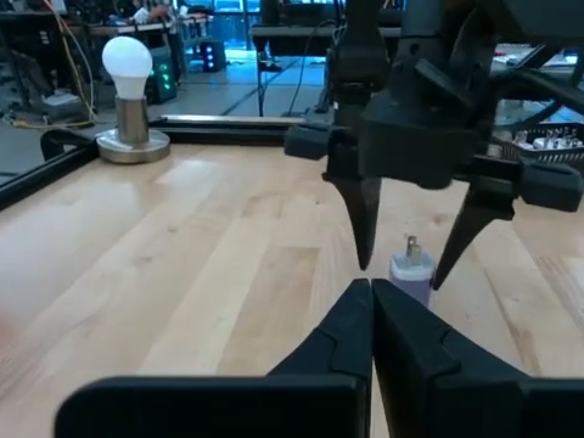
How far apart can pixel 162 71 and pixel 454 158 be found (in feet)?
14.943

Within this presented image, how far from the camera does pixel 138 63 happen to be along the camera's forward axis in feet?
1.734

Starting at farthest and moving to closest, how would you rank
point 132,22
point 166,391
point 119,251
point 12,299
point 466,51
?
point 132,22 → point 119,251 → point 12,299 → point 466,51 → point 166,391

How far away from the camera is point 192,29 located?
190.86 inches

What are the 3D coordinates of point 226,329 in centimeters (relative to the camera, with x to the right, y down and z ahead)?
(-4.3, 7.5, 27.1)

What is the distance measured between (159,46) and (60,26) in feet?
3.496

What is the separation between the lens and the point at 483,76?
0.607 ft

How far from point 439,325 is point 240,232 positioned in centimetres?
32.2

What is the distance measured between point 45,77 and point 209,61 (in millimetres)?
1860

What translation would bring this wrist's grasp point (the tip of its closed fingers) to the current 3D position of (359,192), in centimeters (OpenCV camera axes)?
(2.4, -3.7, 14.7)

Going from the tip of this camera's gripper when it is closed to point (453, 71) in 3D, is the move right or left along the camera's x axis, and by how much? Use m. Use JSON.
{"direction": "right", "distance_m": 0.059}

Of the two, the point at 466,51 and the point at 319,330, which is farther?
the point at 466,51

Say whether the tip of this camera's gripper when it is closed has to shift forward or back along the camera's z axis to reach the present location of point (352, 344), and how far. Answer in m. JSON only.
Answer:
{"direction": "back", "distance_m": 0.041}

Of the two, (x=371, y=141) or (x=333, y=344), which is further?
(x=371, y=141)

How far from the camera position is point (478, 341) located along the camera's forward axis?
0.246 m

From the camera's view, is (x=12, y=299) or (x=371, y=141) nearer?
(x=371, y=141)

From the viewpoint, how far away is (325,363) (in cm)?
6.1

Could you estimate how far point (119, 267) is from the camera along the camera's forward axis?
342 mm

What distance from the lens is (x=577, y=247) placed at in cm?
33.3

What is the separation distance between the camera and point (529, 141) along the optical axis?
0.484m

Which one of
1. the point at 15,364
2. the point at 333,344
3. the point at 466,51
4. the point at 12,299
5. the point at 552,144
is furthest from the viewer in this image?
the point at 552,144

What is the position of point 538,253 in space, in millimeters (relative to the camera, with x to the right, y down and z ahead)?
(219, 31, 329)

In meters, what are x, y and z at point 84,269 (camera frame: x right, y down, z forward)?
(-0.171, 0.042, 0.343)

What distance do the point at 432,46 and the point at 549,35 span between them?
7.0 centimetres

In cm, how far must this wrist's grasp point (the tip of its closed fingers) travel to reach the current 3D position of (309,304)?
18.5

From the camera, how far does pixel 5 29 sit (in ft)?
11.376

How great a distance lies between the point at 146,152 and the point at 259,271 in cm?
31.6
